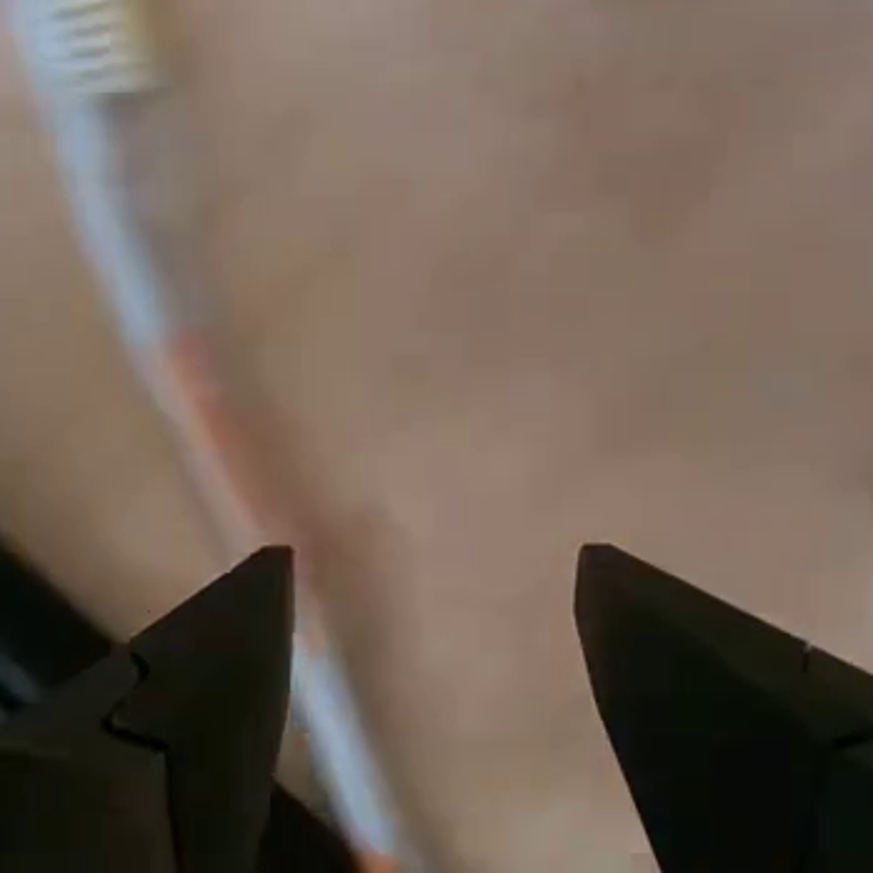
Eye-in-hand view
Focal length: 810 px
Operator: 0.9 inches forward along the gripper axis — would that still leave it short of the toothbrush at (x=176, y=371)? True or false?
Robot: True.
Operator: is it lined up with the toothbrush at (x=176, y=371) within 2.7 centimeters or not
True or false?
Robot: False.
